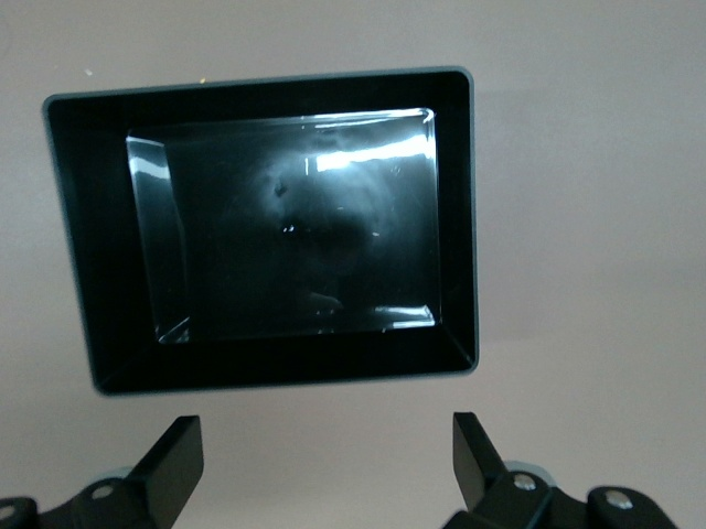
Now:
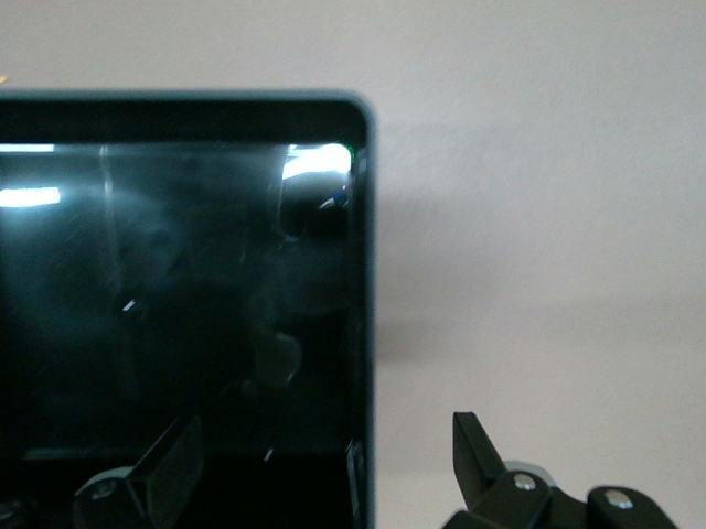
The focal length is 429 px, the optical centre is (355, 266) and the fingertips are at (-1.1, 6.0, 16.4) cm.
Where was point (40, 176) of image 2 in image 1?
[226, 144]
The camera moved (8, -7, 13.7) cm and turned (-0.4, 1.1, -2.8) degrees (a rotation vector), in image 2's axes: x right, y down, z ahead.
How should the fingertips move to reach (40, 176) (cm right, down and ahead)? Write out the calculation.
Match in image 1: (226, 144)
Lens distortion: small
With the camera's turn undone = (226, 144) rotated by (0.4, -1.1, 2.8) degrees = (223, 134)
Disparity in x = 223 − 40 = 183 px
Pixels from centre = 223 − 355 = -132 px
Depth = (focal length × move right − pixels from centre × move ahead) / disparity = (429 × 8 − (-132) × 13.7) / 183 = (3432 − (-1808.4)) / 183 = 5240.4 / 183 = 28.6 cm
Right of the camera ≈ -21.4 cm
Down from the camera ≈ -6.1 cm
From the fingertips = (right, down, depth) − fingertips = (-21.4, -6.1, 28.6) − (-1.1, 6.0, 16.4) = (-20.3, -12.1, 12.2) cm
Between the fingers? no
